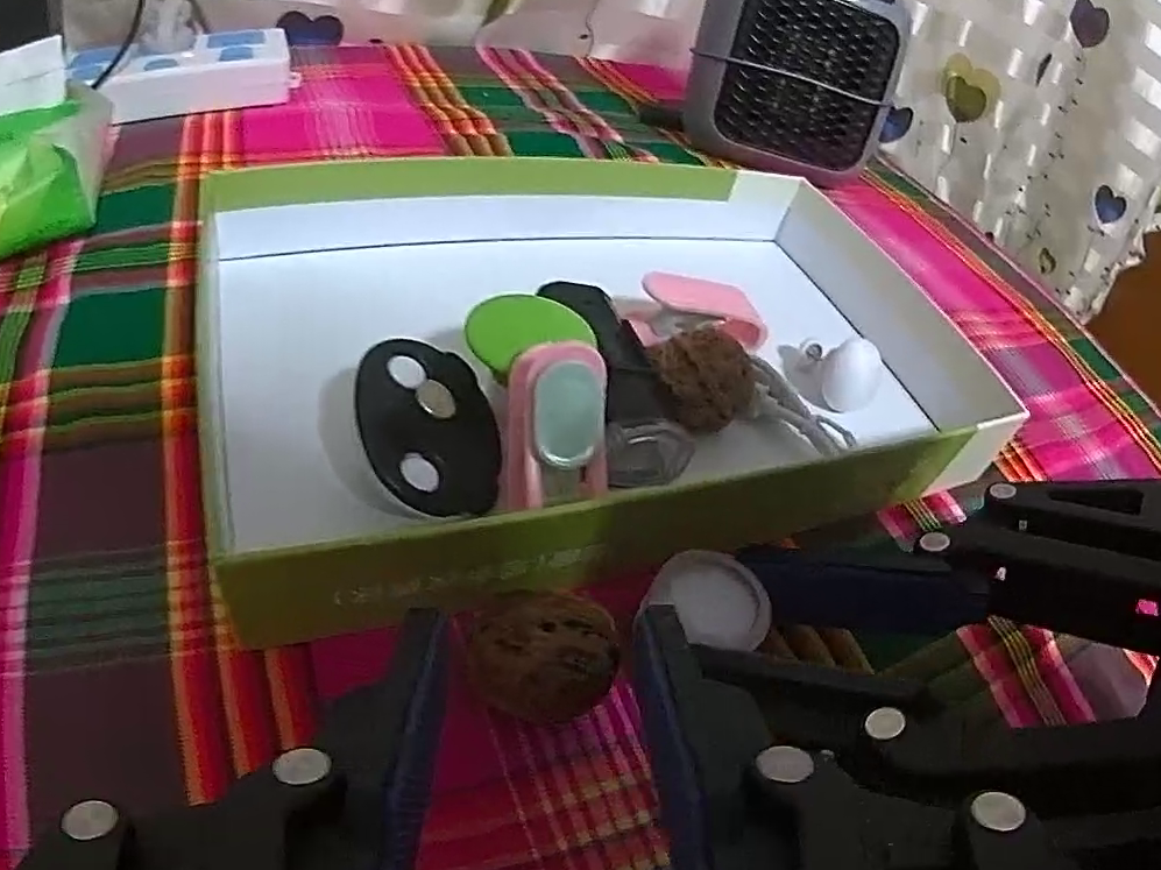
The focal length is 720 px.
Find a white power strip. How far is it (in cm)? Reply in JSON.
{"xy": [189, 75], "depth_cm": 30.1}
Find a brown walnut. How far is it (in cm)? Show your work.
Pixel: (539, 665)
Edge pixels: (538, 726), (544, 591)
Span in pixels = √((544 − 538)² + (726 − 591)²) = 135 px
Physical span ≈ 2.6 cm
Depth = focal length × physical span / span in pixels = 720 × 2.6 / 135 = 13.9 cm
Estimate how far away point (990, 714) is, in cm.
15.8
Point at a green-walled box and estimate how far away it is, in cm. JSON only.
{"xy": [422, 577], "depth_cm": 13.6}
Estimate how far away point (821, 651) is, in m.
0.163
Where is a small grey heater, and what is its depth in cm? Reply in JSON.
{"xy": [794, 56], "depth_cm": 32.7}
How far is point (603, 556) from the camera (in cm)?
15.4
